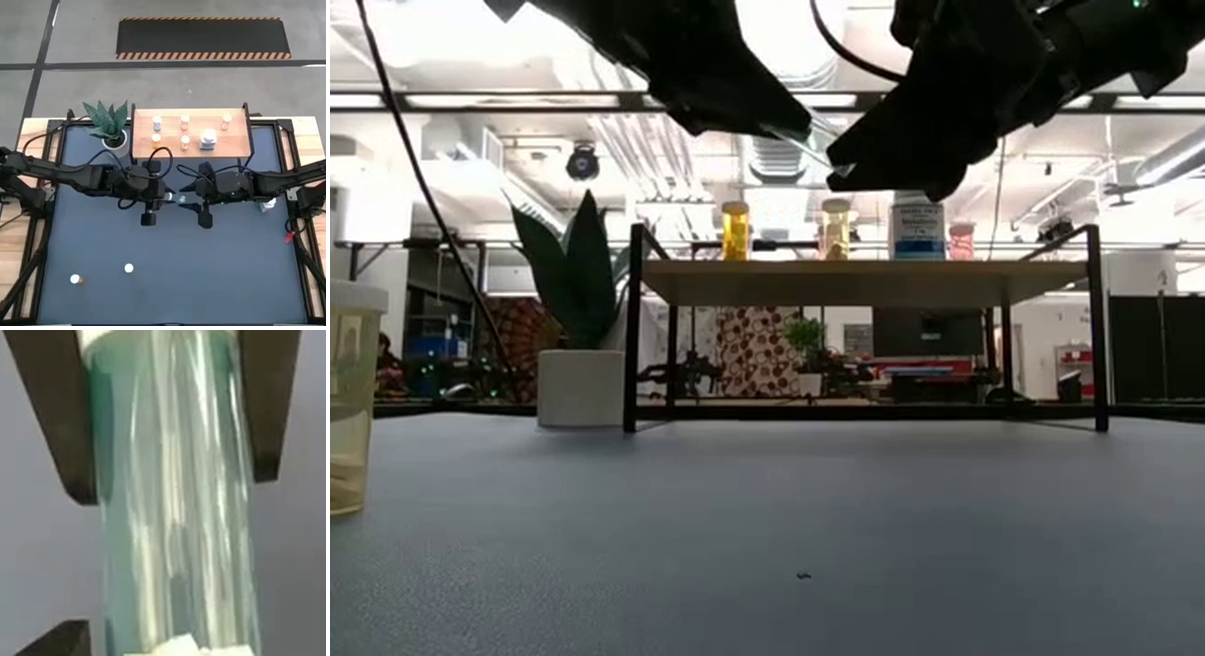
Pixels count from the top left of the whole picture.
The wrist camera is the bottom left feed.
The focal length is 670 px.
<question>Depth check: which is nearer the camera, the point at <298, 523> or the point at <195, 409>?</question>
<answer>the point at <195, 409></answer>
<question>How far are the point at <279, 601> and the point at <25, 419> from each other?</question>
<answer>204 mm</answer>
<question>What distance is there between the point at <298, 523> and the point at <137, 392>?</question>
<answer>283 mm</answer>
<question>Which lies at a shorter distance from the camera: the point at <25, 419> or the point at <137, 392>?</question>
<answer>the point at <137, 392></answer>
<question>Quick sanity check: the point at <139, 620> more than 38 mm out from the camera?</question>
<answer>yes</answer>
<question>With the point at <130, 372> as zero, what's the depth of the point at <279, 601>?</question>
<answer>230 mm</answer>
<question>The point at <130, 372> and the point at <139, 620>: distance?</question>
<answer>34 mm</answer>
